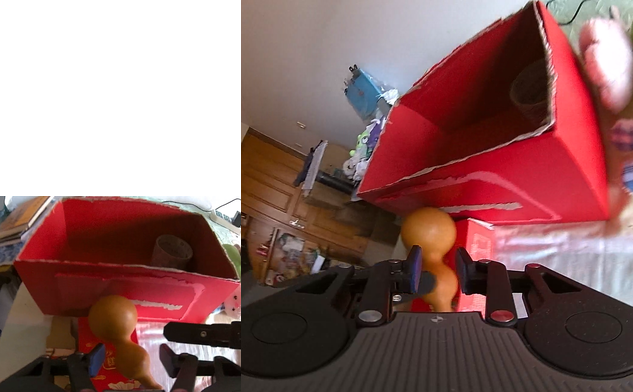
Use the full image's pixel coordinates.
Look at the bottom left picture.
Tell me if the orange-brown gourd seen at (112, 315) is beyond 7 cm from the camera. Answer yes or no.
Yes
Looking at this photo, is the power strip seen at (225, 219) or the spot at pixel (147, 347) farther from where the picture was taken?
My answer is the power strip seen at (225, 219).
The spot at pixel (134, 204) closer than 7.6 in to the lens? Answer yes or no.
No
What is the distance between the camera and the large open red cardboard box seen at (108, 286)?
Around 18.7 cm.
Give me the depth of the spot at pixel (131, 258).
Around 35.5 cm.
